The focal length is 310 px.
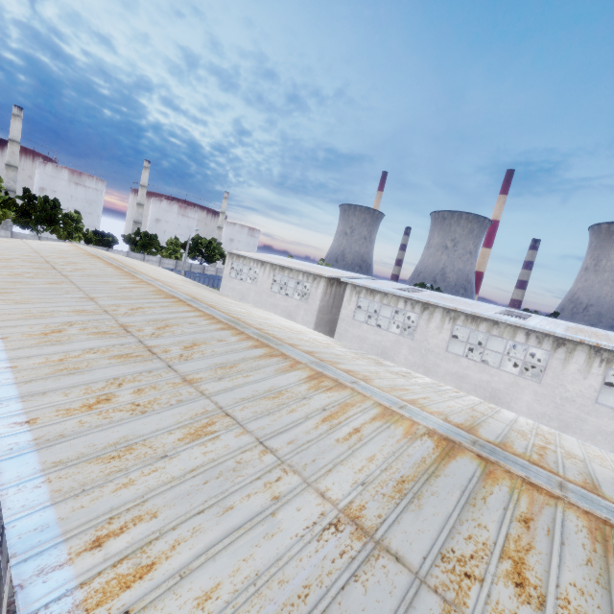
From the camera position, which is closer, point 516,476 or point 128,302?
point 516,476

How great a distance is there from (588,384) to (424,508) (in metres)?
18.7

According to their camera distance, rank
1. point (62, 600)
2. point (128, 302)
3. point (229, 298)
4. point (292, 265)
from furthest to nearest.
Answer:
point (292, 265) > point (229, 298) > point (128, 302) > point (62, 600)

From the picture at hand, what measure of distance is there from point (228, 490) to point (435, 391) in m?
8.25

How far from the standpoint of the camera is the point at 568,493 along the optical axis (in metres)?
5.16

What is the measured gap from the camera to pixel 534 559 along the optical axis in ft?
12.7

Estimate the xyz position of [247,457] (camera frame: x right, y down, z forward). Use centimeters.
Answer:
(-93, 236, 482)

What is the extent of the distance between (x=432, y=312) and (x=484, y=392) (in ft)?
20.6

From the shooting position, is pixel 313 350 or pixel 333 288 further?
pixel 333 288

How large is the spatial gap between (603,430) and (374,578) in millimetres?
20340

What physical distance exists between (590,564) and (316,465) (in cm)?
368

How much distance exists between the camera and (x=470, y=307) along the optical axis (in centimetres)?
2239

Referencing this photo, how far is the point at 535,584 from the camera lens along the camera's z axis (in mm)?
3549

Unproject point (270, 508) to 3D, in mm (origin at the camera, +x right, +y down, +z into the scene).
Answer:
(-478, 2616, 3977)

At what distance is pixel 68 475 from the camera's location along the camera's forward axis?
13.1 ft

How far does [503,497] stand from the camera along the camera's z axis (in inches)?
190

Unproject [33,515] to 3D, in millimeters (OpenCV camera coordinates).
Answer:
(-3056, 2328, 3426)

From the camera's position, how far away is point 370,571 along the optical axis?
341 centimetres

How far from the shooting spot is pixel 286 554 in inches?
135

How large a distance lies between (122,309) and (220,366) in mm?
5613

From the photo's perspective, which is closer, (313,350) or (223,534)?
(223,534)

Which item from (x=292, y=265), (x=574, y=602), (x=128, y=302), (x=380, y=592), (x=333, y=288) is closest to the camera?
(x=380, y=592)

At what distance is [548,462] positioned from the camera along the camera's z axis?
638cm
